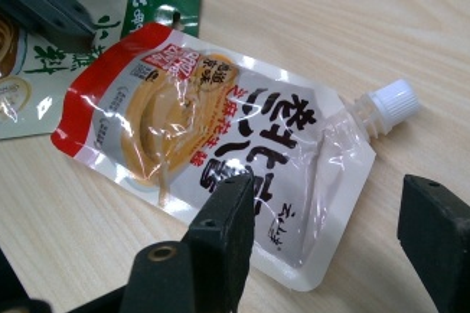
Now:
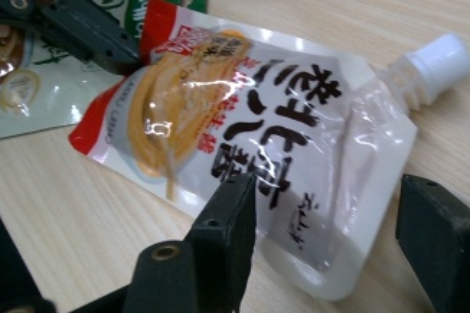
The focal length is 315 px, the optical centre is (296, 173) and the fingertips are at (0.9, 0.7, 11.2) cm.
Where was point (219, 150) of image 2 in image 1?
[208, 164]
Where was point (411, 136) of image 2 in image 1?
[371, 159]
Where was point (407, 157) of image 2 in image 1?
[367, 176]
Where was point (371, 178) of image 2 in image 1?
[338, 192]
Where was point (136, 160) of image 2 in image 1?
[129, 169]
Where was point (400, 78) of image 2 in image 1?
[363, 112]
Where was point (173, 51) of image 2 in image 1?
[169, 71]
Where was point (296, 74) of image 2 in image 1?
[278, 102]
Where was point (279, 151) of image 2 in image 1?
[263, 167]
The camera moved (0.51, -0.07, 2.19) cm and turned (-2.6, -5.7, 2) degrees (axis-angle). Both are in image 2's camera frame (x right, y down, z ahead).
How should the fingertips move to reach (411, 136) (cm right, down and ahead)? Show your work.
Match in image 1: (371, 159)
Lens distortion: small
With the camera's turn undone = (371, 159) rotated by (2.6, 5.7, -2) degrees = (405, 141)
Shift in x = 405 − 411 = -6 px, too small to triangulate
Depth ≈ 11.1 cm
Right of the camera = (x − centre x) × depth / focal length = (411 − 296) × 11.1 / 315 = 4.1 cm
Down from the camera = (y − centre y) × depth / focal length = (136 − 173) × 11.1 / 315 = -1.3 cm
From the fingertips = (right, down, depth) − fingertips = (4.1, -1.3, 11.1) − (0.9, 0.7, 11.2) = (3.2, -2.0, -0.1) cm
Between the fingers? no
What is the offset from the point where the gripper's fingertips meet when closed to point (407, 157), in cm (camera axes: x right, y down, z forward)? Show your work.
Match in image 1: (367, 176)
Lens distortion: small
With the camera's turn undone = (367, 176) rotated by (2.6, 5.7, -2) degrees = (401, 158)
Shift in x = 401 − 407 = -6 px, too small to triangulate
Depth ≈ 11.1 cm
Right of the camera = (x − centre x) × depth / focal length = (407 − 296) × 11.1 / 315 = 3.9 cm
Down from the camera = (y − centre y) × depth / focal length = (157 − 173) × 11.1 / 315 = -0.6 cm
From the fingertips = (right, down, depth) − fingertips = (3.9, -0.6, 11.1) − (0.9, 0.7, 11.2) = (3.0, -1.3, -0.1) cm
Between the fingers? maybe
